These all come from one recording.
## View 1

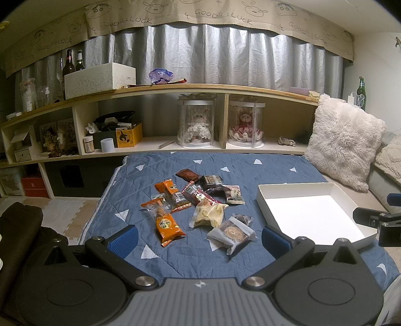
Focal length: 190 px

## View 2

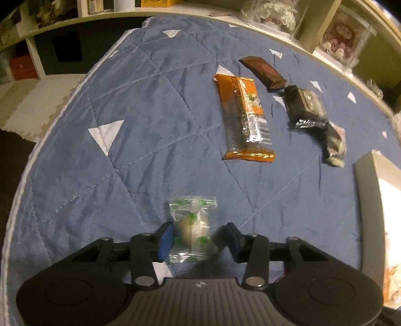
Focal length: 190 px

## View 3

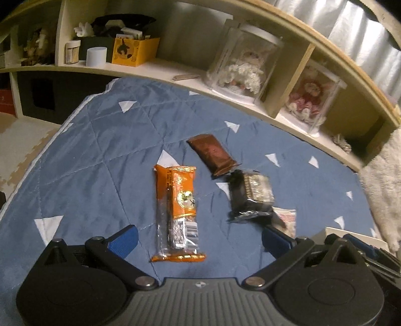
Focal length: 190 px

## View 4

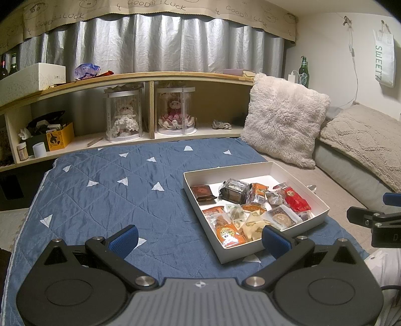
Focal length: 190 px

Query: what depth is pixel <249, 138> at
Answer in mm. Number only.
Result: 795
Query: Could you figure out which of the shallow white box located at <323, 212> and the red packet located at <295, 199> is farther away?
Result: red packet
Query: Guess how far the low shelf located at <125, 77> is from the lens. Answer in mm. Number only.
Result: 595
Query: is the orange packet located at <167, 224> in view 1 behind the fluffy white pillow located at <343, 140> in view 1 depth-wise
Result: No
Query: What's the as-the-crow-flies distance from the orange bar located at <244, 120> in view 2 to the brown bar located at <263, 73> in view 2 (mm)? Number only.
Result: 134
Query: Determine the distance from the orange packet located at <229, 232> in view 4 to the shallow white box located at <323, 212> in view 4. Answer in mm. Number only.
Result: 251
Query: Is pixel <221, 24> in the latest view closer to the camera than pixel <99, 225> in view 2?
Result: No
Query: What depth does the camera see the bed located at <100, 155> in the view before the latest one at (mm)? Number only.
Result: 235
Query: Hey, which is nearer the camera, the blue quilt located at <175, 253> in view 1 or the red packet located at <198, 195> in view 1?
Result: blue quilt
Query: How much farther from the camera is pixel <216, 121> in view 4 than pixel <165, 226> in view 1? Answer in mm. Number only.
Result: 510
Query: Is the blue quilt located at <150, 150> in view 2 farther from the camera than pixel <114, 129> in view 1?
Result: No
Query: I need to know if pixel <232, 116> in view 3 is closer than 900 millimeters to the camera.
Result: Yes
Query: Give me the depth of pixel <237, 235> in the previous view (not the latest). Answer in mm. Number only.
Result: 246
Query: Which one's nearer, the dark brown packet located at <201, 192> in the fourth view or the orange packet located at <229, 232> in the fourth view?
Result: orange packet
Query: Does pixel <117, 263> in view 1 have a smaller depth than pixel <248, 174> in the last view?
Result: Yes
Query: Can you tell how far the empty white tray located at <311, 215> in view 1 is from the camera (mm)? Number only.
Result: 486
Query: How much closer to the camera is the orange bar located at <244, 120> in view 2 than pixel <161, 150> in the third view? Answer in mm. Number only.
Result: 87
